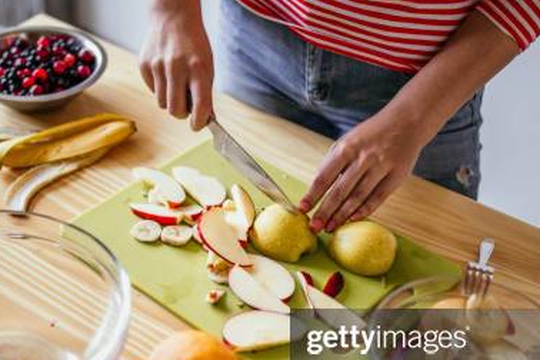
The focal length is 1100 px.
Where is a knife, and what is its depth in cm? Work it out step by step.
Pixel: (247, 165)
Edges: (207, 125), (293, 212)
Apparent size = √((293 - 207)² + (212 - 125)²) = 122 px
Real size ≈ 11.4 cm
Distance = focal length · real size / apparent size = 1100 · 11.4 / 122 = 102.8 cm
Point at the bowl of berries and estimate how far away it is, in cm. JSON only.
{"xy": [32, 66], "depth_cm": 112.6}
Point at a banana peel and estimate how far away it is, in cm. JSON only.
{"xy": [62, 142], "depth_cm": 108.8}
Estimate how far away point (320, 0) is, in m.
1.054
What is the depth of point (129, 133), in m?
1.103
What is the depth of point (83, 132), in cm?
110.2
